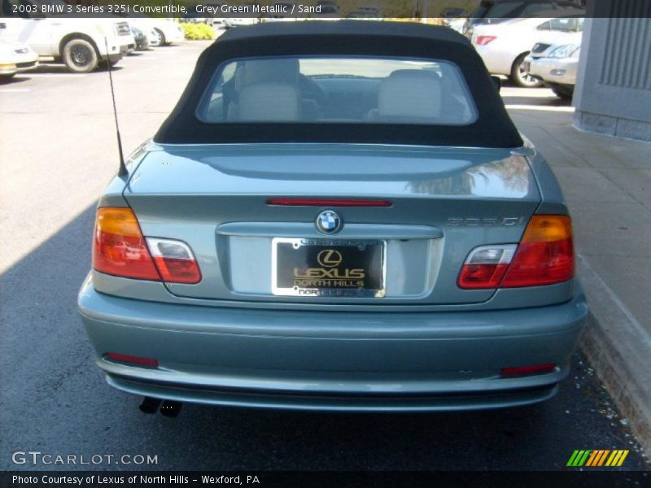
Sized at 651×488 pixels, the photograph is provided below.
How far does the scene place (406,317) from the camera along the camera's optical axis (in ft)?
8.33

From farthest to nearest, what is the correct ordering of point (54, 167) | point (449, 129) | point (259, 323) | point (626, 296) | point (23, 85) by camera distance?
1. point (23, 85)
2. point (54, 167)
3. point (626, 296)
4. point (449, 129)
5. point (259, 323)

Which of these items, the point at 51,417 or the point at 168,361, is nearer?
the point at 168,361

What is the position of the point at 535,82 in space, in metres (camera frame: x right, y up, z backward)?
(4.77, 3.67, -16.50)

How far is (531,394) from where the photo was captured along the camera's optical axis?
2723 millimetres

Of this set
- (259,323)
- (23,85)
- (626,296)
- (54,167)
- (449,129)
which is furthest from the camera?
(23,85)

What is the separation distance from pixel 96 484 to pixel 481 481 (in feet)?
4.97

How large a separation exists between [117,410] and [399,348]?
1.55 meters

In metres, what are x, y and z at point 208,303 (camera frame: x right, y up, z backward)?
(-0.42, -0.21, -2.61)

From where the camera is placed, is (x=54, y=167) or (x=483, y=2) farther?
(x=483, y=2)

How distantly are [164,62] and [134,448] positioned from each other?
21.7 metres

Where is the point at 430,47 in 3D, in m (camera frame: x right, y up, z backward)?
(0.52, 0.97, -3.60)

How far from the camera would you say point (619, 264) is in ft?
15.8

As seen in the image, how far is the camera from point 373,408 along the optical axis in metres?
2.61

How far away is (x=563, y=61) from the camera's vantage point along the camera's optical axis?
13.3 metres

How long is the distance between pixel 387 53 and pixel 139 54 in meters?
24.7

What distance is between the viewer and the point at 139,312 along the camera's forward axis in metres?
2.64

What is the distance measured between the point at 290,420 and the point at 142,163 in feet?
4.32

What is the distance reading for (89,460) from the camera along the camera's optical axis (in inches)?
117

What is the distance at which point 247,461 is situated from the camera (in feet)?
9.83

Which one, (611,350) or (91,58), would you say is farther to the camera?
(91,58)

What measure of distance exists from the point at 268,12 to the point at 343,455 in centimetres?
2740

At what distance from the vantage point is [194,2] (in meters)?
51.4
